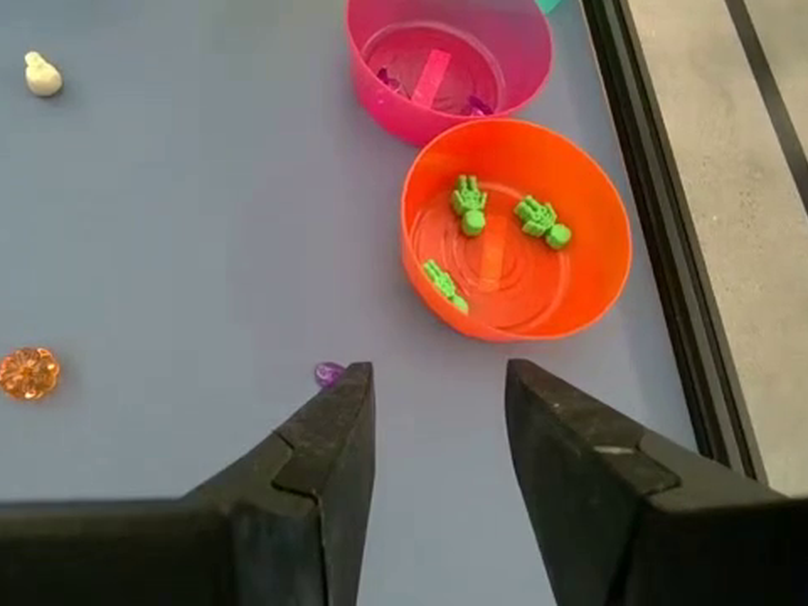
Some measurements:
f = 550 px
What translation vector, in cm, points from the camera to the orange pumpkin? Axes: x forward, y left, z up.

(24.0, 15.7, -3.1)

